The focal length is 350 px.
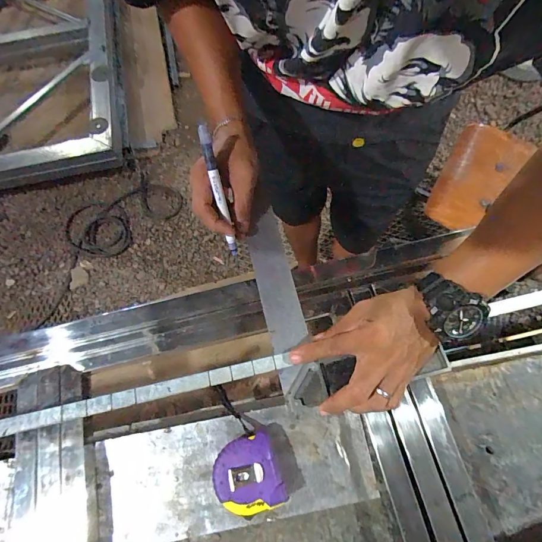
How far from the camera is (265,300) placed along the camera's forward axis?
1.320ft

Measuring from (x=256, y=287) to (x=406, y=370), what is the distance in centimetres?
18.7

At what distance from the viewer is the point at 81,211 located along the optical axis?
1441mm

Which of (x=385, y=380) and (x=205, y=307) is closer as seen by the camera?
(x=385, y=380)

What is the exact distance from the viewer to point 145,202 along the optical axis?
1451 mm

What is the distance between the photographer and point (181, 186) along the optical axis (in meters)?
1.475

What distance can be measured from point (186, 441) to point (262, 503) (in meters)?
0.111

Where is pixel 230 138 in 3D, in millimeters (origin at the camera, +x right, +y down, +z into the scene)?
(-49, -158, 412)

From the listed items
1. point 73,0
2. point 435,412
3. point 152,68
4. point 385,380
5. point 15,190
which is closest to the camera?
point 385,380

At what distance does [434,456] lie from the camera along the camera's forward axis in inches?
14.27

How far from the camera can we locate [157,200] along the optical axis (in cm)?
145.5

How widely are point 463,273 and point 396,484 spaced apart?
0.226 m

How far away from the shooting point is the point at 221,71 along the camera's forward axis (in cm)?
41.3

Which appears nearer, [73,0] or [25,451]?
[25,451]

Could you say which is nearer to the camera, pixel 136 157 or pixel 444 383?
pixel 444 383

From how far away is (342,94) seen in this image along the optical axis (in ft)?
1.295

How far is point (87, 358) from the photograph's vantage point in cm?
41.6

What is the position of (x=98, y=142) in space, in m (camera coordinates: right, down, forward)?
(-0.642, -0.478, 1.285)

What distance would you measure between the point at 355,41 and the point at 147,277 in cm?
119.7

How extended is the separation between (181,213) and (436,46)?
1.264m

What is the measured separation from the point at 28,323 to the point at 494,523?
148.0 centimetres

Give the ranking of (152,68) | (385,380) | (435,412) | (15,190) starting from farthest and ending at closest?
(152,68) → (15,190) → (435,412) → (385,380)

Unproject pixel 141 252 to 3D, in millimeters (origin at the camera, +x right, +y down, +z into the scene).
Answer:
(-522, -73, 1388)
